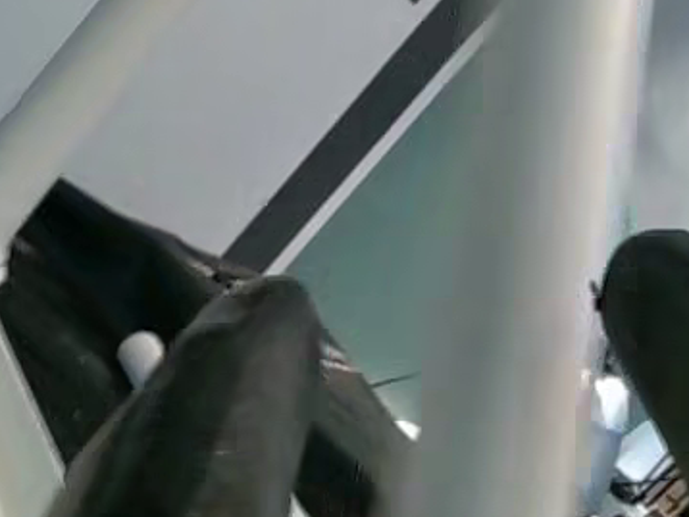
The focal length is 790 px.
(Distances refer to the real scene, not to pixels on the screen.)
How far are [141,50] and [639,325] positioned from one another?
0.295 metres

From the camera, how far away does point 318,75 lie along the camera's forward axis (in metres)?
0.834

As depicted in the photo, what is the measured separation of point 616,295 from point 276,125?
0.772 metres

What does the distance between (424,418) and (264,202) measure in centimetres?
80.7

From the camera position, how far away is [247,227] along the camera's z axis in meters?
0.895

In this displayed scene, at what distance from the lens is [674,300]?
86mm

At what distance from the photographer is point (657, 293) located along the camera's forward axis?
8.9 cm

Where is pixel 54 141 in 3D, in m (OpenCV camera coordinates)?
(-0.124, -0.051, 0.339)

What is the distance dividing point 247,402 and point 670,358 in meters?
0.045

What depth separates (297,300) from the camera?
0.317 feet

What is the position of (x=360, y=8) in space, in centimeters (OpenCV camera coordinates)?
(1.9, -26.8, 80.9)

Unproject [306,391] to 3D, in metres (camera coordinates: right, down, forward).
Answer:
(-0.004, 0.015, 0.091)

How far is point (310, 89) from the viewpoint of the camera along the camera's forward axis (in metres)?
0.839

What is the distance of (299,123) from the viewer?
2.814ft

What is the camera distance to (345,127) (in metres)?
0.883

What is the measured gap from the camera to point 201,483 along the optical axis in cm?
6.6

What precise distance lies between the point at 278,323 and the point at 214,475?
0.082ft
